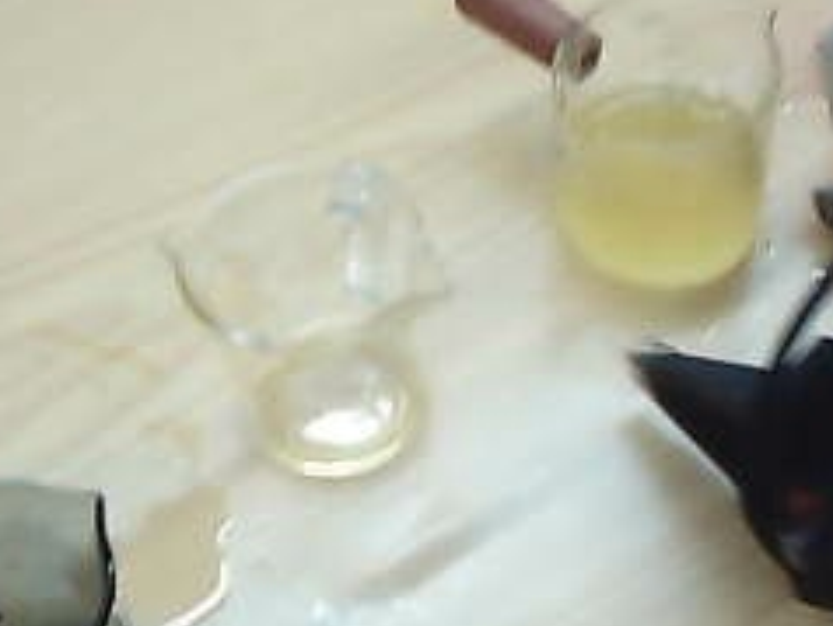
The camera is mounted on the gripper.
Q: Ignore everything else; how wide is the cup near (306, 264) (centimeters)? Answer in a sentence.
A: The real width of the cup near (306, 264) is roughly 6.5 centimeters.
Q: How far away does the cup near (306, 264) sit from the point where this was shot (centimeters)? Answer in a sentence.
A: The range from the camera to the cup near (306, 264) is 45.7 centimeters.
